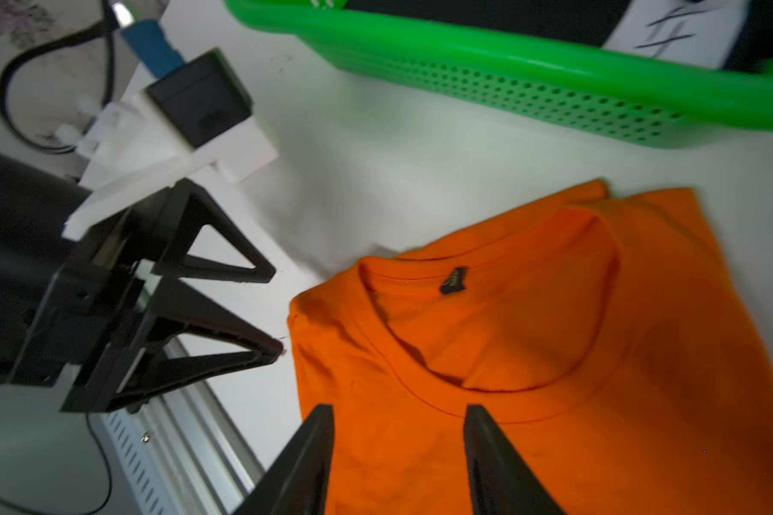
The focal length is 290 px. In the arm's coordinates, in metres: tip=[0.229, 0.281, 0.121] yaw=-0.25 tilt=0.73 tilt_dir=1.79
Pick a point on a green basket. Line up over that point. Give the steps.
Green basket: at (535, 63)
Where the gripper would land: (454, 367)
Error right in the image ≈ 0.052 m
Error up in the image ≈ 0.126 m
Image right, in the arm's axes = (cos(yaw), sin(yaw)) = (cos(-0.25), sin(-0.25)) = (0.969, -0.247)
Image up, in the arm's axes = (-sin(yaw), cos(yaw)) = (0.247, 0.969)
Move = error right · image right + error up · image up = 0.052 · (0.969, -0.247) + 0.126 · (0.247, 0.969) = (0.082, 0.109) m
Goal = tip + move = (0.229, 0.281) + (0.082, 0.109) = (0.311, 0.390) m
Length of the move = √(0.082² + 0.109²) = 0.136 m
Lined up to begin with (within 0.02 m)? 0.136 ≥ 0.02, so no
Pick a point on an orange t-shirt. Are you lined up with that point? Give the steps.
Orange t-shirt: at (580, 357)
Where the gripper would land: (454, 367)
Error right in the image ≈ 0.072 m
Error up in the image ≈ 0.010 m
Image right, in the arm's axes = (cos(yaw), sin(yaw)) = (cos(-0.25), sin(-0.25)) = (0.969, -0.247)
Image up, in the arm's axes = (-sin(yaw), cos(yaw)) = (0.247, 0.969)
Move = error right · image right + error up · image up = 0.072 · (0.969, -0.247) + 0.010 · (0.247, 0.969) = (0.072, -0.008) m
Goal = tip + move = (0.229, 0.281) + (0.072, -0.008) = (0.301, 0.273) m
Length of the move = √(0.072² + (-0.008)²) = 0.072 m
Lined up (within 0.02 m)? 0.072 ≥ 0.02, so no
